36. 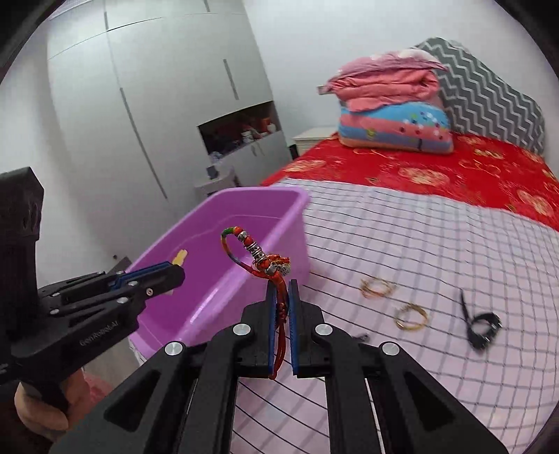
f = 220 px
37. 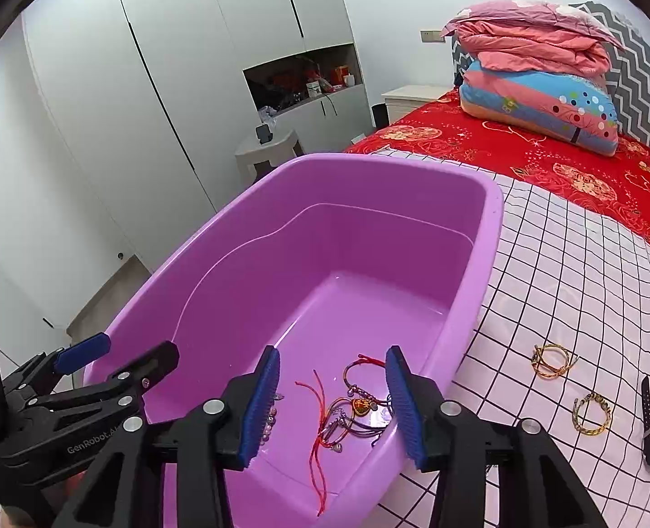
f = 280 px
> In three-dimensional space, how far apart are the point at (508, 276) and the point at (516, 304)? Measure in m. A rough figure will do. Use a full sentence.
Taking depth into account, the point at (508, 276) and the point at (516, 304) are 0.05 m apart.
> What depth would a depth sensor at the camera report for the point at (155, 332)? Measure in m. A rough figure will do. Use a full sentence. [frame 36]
The range from the camera to the point at (155, 332) is 0.35 m.
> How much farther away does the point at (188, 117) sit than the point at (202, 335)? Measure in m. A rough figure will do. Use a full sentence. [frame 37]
The point at (188, 117) is more remote from the camera than the point at (202, 335) by 0.92 m.
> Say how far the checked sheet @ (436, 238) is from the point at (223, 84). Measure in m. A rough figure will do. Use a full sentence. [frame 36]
The actual distance between the checked sheet @ (436, 238) and the point at (223, 84) is close to 2.04 m.
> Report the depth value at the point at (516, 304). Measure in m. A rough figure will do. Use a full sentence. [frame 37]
The distance between the camera and the point at (516, 304) comes out to 0.31 m.
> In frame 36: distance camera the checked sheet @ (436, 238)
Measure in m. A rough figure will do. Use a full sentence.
From the lens, the checked sheet @ (436, 238) is about 0.44 m away.
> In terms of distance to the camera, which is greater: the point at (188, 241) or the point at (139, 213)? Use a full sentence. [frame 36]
Checking the point at (188, 241) against the point at (139, 213), the farther from the camera turns out to be the point at (139, 213).
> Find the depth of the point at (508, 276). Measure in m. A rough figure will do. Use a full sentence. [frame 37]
Seen from the camera, the point at (508, 276) lies at a depth of 0.35 m.
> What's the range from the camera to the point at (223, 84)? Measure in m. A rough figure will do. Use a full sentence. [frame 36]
The photo places the point at (223, 84) at a depth of 1.56 m.
